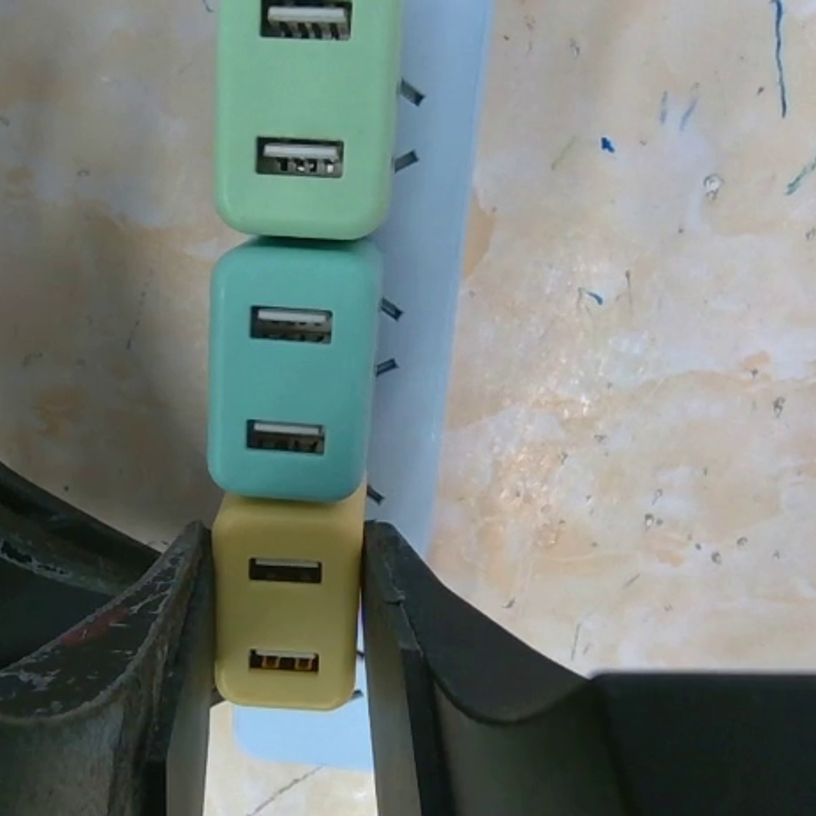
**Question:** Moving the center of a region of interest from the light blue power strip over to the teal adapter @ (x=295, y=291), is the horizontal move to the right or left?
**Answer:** left

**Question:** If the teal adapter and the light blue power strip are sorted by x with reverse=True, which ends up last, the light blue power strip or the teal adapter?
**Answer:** the teal adapter

